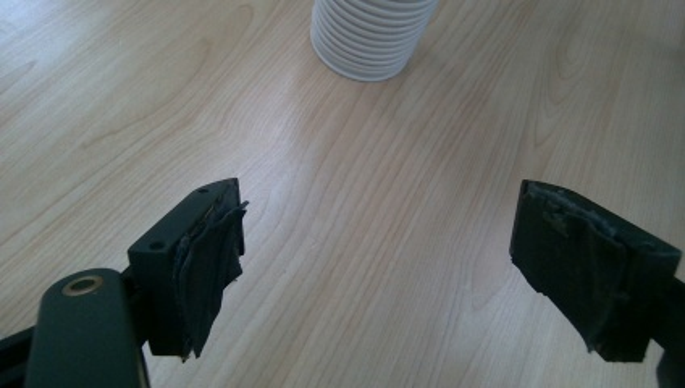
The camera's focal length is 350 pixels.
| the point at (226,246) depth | 3.3 inches. |
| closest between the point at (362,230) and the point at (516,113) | The point at (362,230). |
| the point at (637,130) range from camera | 10.7 inches. |
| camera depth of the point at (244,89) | 8.5 inches. |
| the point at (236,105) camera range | 8.3 inches. |
